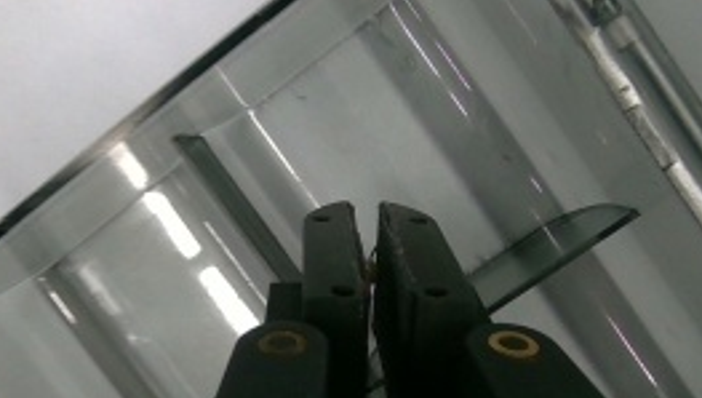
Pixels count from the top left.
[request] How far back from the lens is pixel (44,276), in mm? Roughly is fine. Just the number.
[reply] 133
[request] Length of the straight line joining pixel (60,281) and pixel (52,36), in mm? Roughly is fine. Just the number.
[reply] 57
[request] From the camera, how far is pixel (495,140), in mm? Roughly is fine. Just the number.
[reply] 129
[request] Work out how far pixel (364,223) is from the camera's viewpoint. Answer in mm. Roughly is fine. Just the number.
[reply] 132
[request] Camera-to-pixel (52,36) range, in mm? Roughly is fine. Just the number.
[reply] 130
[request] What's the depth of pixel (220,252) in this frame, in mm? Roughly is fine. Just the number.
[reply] 132
